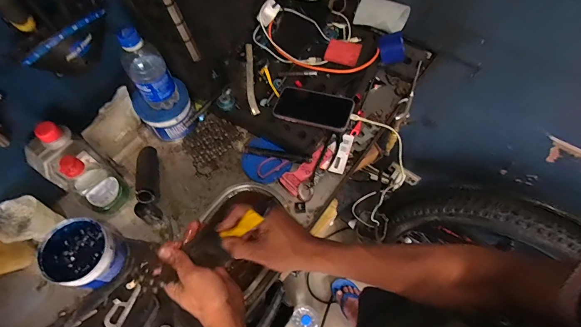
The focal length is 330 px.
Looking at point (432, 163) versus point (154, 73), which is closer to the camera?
point (154, 73)

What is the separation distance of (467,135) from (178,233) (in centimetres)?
80.5

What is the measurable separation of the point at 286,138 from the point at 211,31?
274 millimetres

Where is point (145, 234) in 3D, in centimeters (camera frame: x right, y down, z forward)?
(-27.0, 13.2, 60.6)

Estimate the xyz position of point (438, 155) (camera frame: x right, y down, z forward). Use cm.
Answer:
(47.1, -2.6, 103.7)

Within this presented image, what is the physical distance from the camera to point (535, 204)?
927 mm

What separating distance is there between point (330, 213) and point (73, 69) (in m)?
0.770

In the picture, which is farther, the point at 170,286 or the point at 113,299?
the point at 113,299

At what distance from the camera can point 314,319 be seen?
1252 millimetres

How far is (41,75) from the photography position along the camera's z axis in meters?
0.474

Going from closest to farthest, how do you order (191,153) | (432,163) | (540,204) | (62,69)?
(62,69), (191,153), (540,204), (432,163)

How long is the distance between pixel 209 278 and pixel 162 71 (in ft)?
1.168

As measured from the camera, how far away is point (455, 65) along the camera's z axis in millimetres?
797

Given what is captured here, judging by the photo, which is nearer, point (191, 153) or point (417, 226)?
point (191, 153)

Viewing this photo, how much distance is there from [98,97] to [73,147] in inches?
4.06

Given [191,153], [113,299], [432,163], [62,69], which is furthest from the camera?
[432,163]

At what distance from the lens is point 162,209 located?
627mm

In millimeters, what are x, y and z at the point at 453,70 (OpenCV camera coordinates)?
(407, -231, 811)

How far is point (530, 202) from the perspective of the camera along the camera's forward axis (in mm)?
934

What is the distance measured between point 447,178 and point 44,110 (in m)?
1.074

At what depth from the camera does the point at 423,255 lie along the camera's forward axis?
39.7cm

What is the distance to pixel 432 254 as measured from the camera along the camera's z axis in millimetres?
393

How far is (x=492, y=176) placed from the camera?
0.962m
